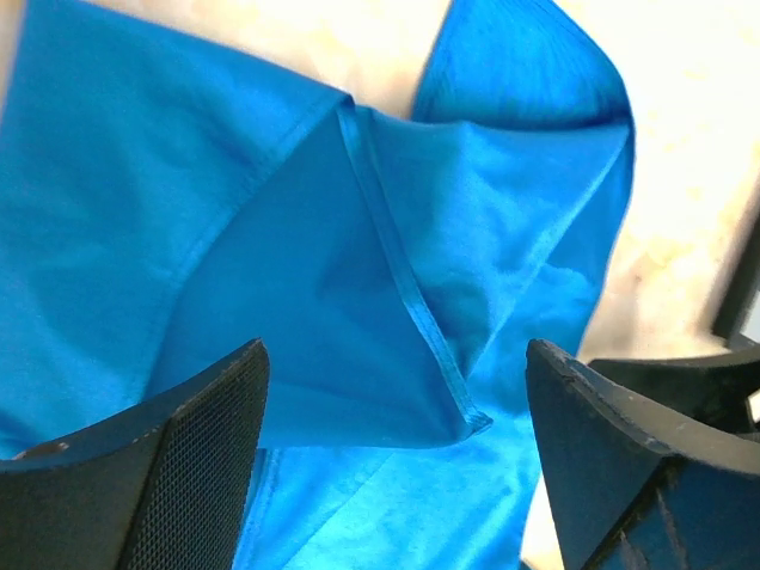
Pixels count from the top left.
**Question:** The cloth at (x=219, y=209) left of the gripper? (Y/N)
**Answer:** Y

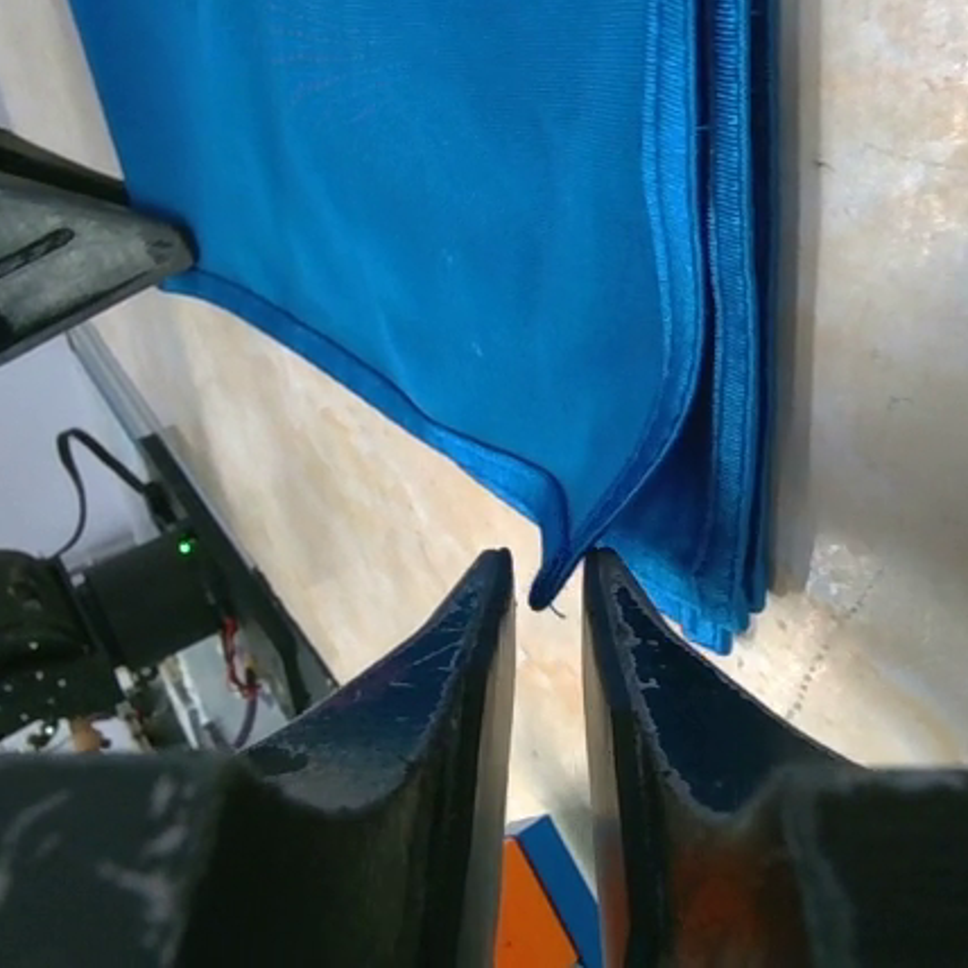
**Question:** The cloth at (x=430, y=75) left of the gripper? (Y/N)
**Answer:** Y

